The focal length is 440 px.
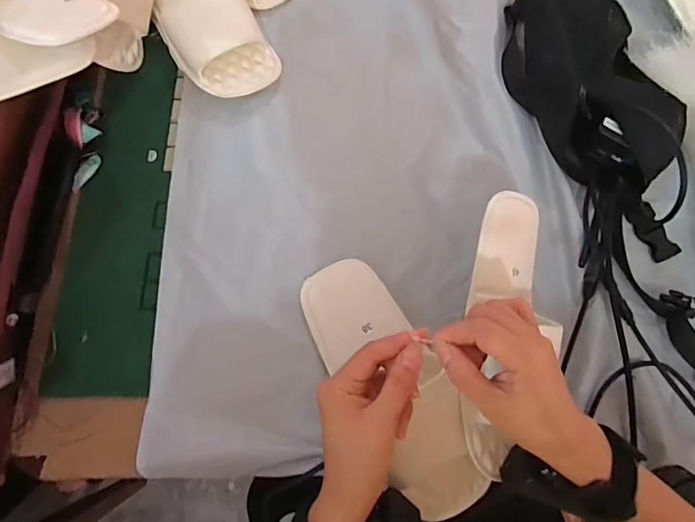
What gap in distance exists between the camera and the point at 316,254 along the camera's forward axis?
0.46 m

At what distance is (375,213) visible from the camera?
46.2 centimetres

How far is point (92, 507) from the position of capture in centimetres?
85.9

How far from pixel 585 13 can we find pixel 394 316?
40.1 cm

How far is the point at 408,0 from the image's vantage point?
0.52 meters

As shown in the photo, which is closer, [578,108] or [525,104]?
[578,108]

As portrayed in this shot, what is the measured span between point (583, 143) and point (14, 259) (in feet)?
1.84

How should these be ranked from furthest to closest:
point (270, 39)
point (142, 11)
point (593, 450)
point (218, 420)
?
point (270, 39) > point (142, 11) > point (218, 420) > point (593, 450)

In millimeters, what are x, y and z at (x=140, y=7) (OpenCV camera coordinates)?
(-222, -274, 455)

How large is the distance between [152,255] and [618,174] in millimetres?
500

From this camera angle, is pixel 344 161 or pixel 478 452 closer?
pixel 478 452

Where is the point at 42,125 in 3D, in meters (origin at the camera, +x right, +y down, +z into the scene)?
(-0.290, -0.131, 0.417)

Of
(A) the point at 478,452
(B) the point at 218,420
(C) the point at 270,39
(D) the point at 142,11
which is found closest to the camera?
(A) the point at 478,452

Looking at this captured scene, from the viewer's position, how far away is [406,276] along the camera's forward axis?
17.71 inches

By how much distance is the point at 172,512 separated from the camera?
3.347 feet

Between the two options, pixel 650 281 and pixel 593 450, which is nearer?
pixel 593 450

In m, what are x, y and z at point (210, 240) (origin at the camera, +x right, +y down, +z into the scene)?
(-0.141, -0.023, 0.458)

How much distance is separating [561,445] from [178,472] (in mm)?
314

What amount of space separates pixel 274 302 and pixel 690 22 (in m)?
0.61

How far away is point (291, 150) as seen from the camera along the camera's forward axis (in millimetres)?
472

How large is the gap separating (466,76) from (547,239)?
0.699 ft

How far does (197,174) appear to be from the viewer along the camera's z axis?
0.48 metres

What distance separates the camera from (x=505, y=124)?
0.48 metres
